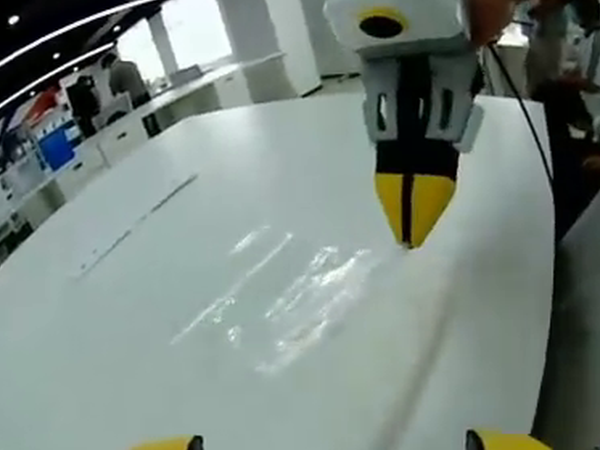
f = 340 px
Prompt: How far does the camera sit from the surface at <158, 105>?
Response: 268.6cm

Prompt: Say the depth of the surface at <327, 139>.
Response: 60.2cm

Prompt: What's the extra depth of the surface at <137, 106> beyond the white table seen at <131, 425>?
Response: 332.7cm

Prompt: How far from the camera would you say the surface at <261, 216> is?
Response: 42.7cm

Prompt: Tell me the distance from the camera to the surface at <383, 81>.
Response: 20.6cm

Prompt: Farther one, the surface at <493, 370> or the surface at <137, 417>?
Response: The surface at <137, 417>

